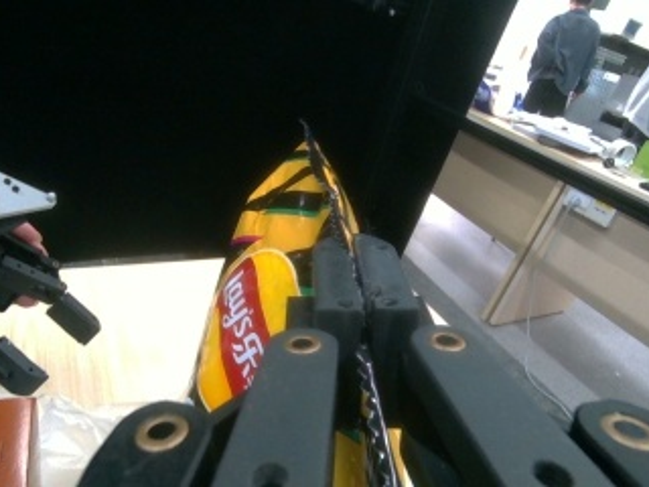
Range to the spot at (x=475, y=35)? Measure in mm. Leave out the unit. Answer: 1344
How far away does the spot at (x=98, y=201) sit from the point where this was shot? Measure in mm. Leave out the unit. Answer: 1301
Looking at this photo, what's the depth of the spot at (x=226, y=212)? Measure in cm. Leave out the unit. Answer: 153.1
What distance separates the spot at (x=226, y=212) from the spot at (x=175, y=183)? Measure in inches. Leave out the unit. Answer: 8.3
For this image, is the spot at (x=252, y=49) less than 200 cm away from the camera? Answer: yes
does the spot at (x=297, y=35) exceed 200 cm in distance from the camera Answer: no
